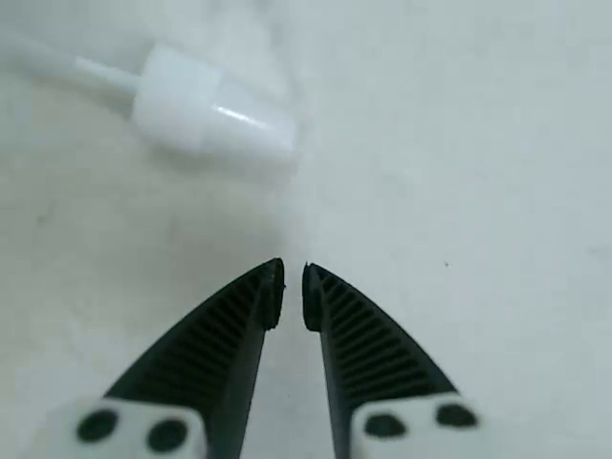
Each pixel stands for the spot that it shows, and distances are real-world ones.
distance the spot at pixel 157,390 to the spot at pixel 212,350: 1.6 cm
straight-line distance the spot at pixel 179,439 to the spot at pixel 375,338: 4.9 cm
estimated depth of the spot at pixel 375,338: 10.2 cm
